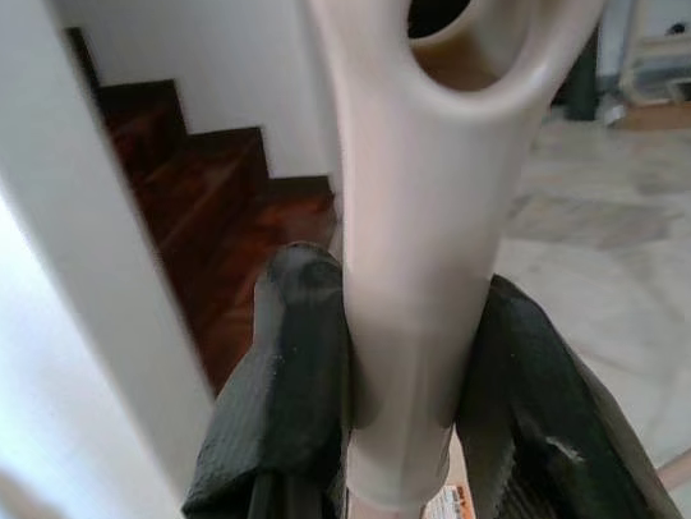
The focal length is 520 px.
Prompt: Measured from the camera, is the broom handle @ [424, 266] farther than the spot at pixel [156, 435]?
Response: no

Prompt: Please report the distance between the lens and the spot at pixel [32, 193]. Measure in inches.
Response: about 19.6 inches

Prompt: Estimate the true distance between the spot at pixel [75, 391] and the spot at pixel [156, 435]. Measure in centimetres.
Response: about 12.0 centimetres

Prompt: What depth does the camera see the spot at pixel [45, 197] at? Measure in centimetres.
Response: about 51.0 centimetres

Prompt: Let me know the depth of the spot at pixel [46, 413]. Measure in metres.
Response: about 0.641 metres

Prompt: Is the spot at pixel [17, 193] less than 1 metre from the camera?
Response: yes

